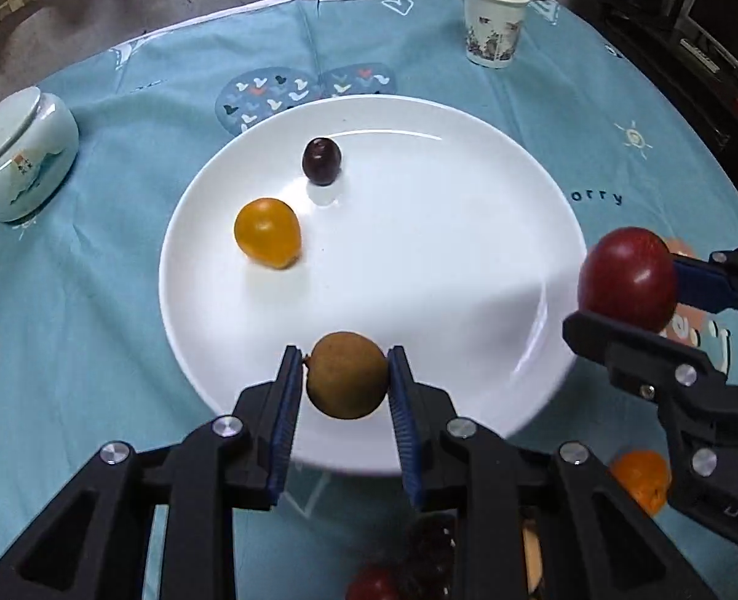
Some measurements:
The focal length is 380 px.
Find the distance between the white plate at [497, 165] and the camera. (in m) 0.246
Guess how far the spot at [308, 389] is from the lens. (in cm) 11.3
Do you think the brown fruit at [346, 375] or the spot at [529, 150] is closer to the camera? brown fruit at [346, 375]
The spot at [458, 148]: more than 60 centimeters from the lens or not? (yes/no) No
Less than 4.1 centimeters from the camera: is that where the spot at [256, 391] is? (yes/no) No
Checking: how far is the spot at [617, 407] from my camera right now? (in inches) 7.8
